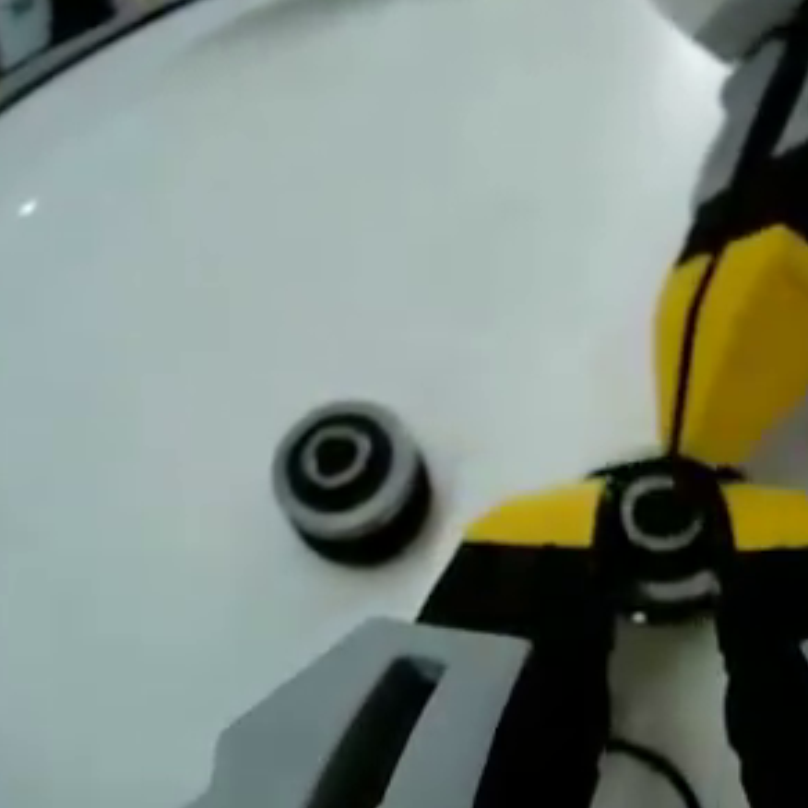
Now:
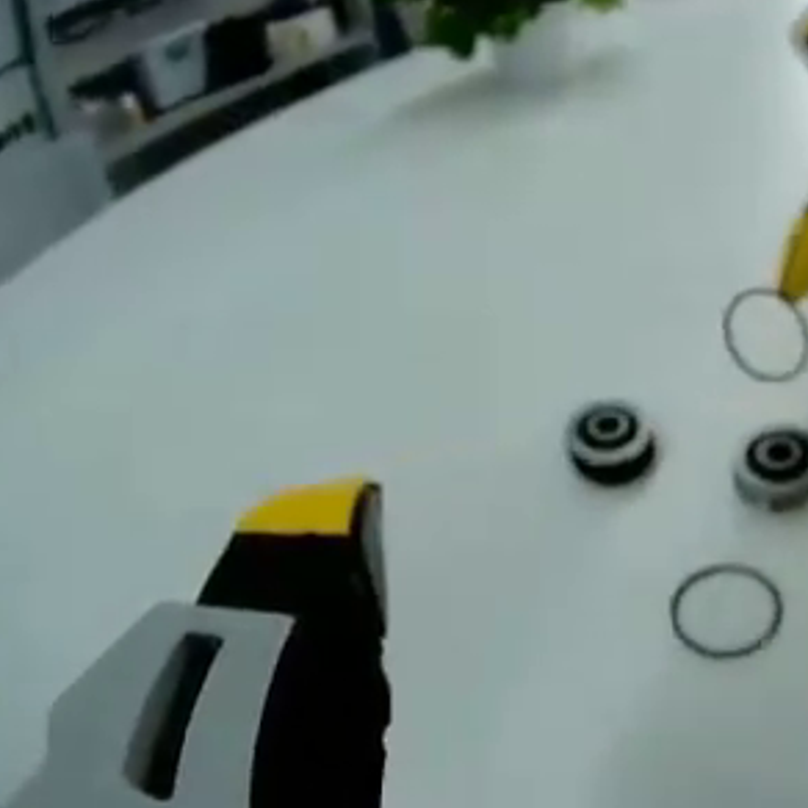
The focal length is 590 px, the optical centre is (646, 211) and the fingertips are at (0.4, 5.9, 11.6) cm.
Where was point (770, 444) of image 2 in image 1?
[640, 492]
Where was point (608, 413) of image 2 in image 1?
[340, 432]
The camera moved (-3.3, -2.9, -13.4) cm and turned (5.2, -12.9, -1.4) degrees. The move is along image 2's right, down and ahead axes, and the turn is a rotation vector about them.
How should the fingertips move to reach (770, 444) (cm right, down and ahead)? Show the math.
Same point in image 1: (640, 492)
Lens distortion: noticeable, but triangulation still works here
Corrected for the turn = (640, 492) rotated by (-5.2, 12.9, 1.4) degrees = (770, 570)
Shift in y = 570 - 444 = 126 px
Pixels from centre = 570 - 211 = 359 px
Depth = (focal length · move down - pixels from centre · move ahead) / shift = (590 · (-2.9) - 359 · (-13.4)) / 126 = (-1711 - (-4810.6)) / 126 = 3099.6 / 126 = 24.6 cm
Right of the camera ≈ 5.6 cm
Down from the camera ≈ 10.5 cm
Offset = (right, down, depth) - fingertips = (5.6, 10.5, 24.6) - (0.4, 5.9, 11.6) = (5.2, 4.6, 13.0) cm
Between the fingers? no
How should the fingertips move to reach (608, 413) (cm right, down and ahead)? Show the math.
Same point in image 1: (340, 432)
Lens distortion: too large to triangulate
Estimated depth ≈ 27.5 cm
Right of the camera ≈ -1.8 cm
Down from the camera ≈ 9.9 cm
Offset = (right, down, depth) - fingertips = (-1.8, 9.9, 27.5) - (0.4, 5.9, 11.6) = (-2.2, 4.0, 15.9) cm
Between the fingers? no
